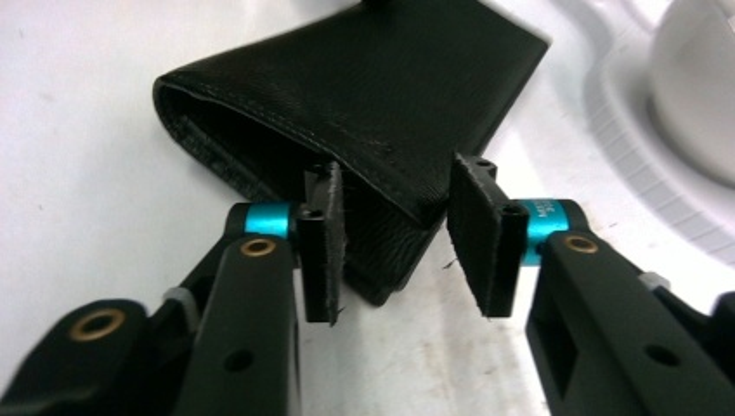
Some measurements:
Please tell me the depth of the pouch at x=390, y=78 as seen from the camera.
around 14.8 cm

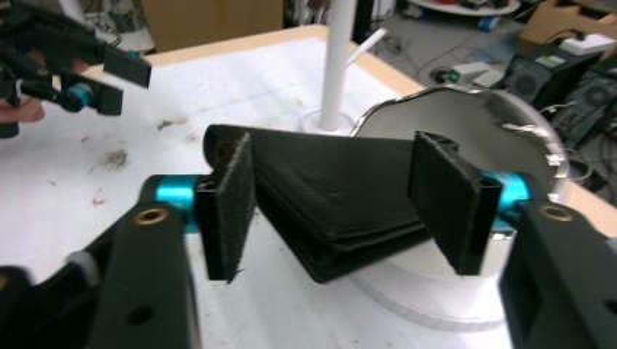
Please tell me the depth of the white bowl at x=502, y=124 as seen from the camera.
around 18.1 cm

